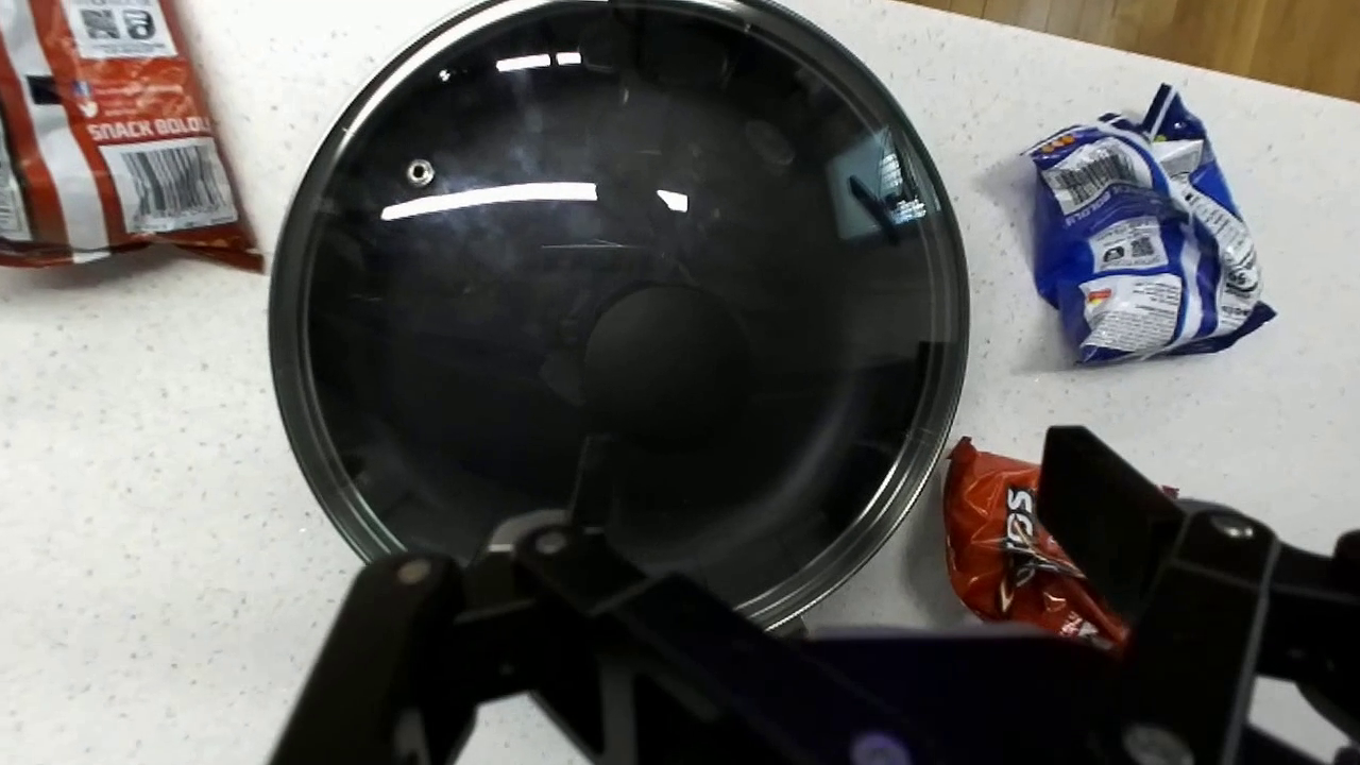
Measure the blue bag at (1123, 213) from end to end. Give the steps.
Physical size ≈ 12.2 cm
Endpoints: (1085, 123), (1184, 354)
Size in the image = sqrt((1184 - 1085)^2 + (354 - 123)^2) = 251 px
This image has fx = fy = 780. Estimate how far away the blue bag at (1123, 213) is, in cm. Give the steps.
Distance = focal length * physical size / size in the image = 780 * 12.2 / 251 = 37.9 cm
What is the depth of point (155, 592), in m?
0.355
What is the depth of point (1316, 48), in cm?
141.8
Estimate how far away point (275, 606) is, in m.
0.366
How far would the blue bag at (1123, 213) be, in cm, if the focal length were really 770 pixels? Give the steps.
Distance = focal length * physical size / size in the image = 770 * 12.2 / 251 = 37.4 cm
